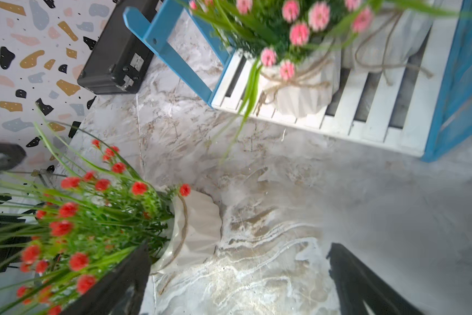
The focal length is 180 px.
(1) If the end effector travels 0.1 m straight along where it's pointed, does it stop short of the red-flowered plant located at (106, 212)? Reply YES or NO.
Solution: NO
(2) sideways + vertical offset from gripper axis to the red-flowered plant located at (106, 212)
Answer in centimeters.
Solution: It's 11.0 cm left and 2.2 cm down.
